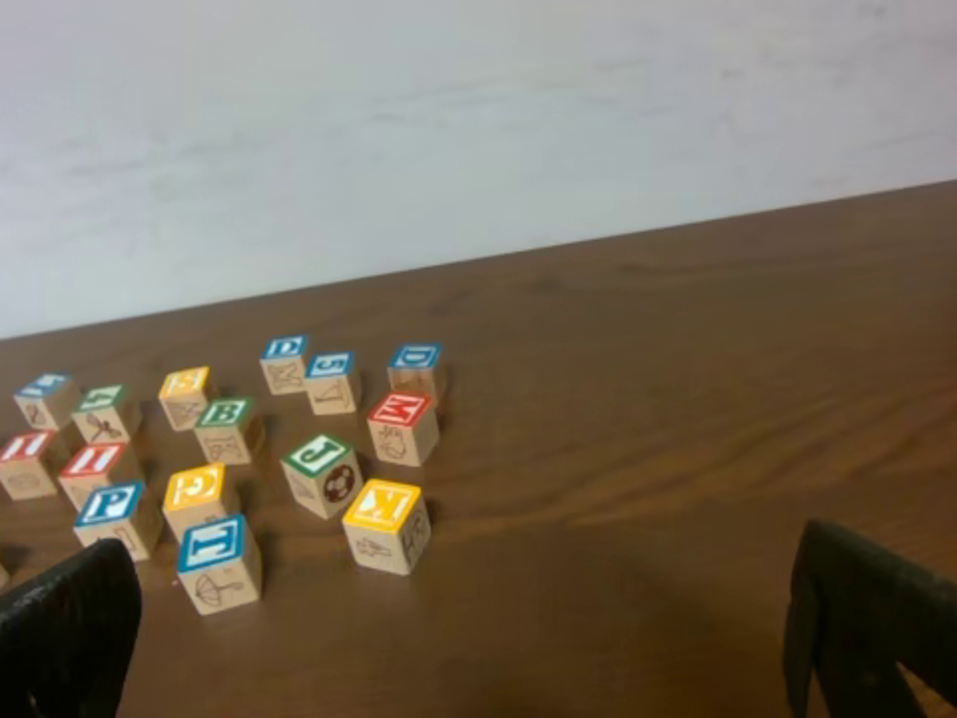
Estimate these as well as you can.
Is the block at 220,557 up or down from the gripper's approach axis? down
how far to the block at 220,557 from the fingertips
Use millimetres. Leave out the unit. 233
